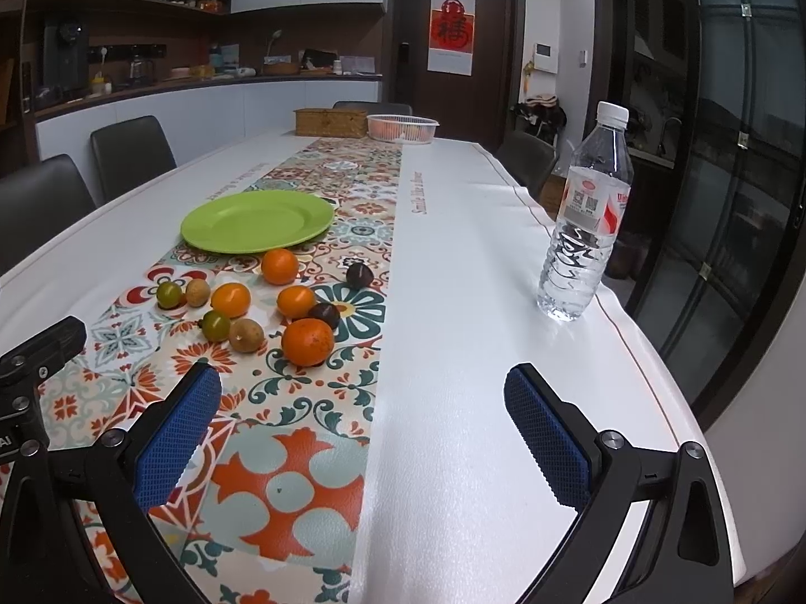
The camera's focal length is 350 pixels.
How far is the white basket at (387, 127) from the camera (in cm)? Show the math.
Actual size ≈ 23.7 cm
Opposite edges: (367, 126), (434, 132)
Size in the image = √((434 − 367)² + (132 − 126)²) = 67 px
Depth = focal length × actual size / size in the image = 350 × 23.7 / 67 = 123.8 cm
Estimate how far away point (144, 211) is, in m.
0.543
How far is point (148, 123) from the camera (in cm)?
112.5
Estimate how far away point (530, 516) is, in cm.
15.0
